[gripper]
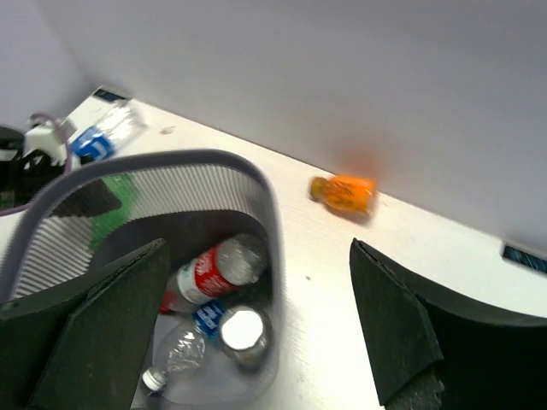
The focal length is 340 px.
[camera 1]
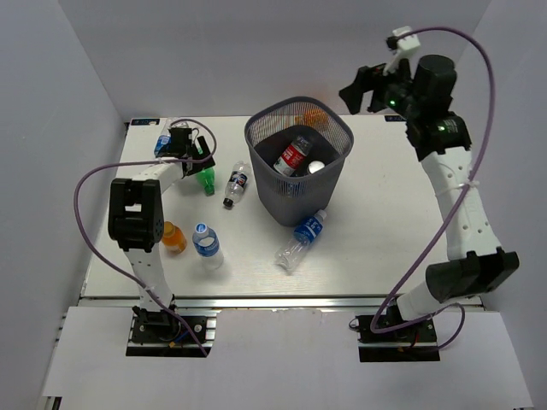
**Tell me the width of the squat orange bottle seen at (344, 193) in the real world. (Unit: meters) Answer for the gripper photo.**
Maybe 0.067 m.

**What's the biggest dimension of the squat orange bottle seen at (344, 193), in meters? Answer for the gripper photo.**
About 0.119 m, I think.

